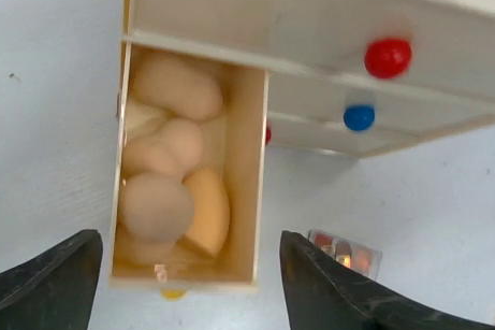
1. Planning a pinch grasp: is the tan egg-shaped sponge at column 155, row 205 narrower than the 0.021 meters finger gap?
Nope.
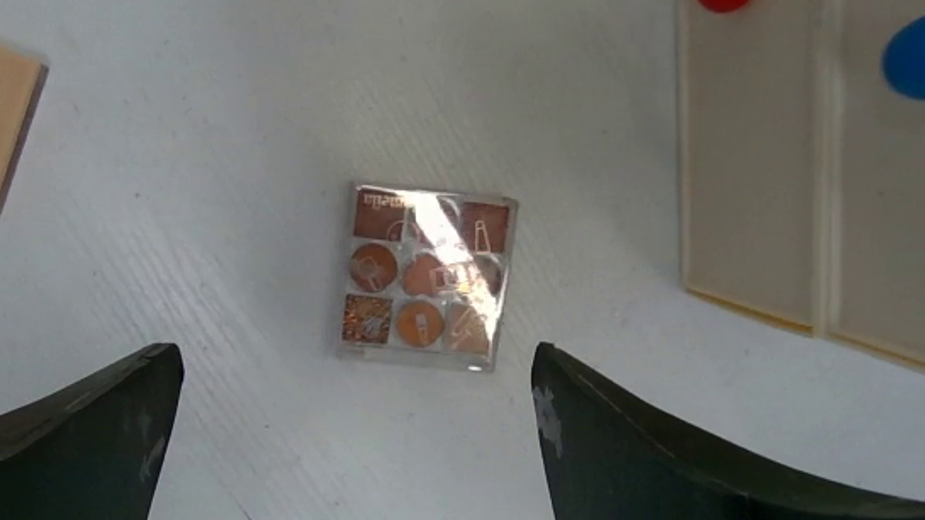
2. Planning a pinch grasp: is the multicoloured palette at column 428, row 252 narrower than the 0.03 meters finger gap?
Nope.
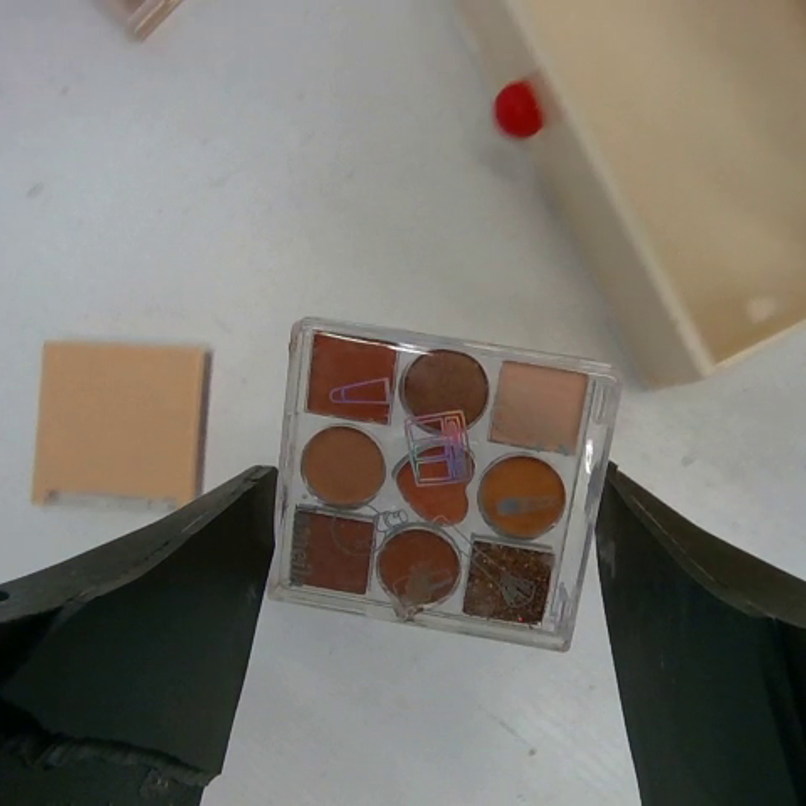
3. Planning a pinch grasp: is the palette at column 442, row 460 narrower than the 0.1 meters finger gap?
Yep.
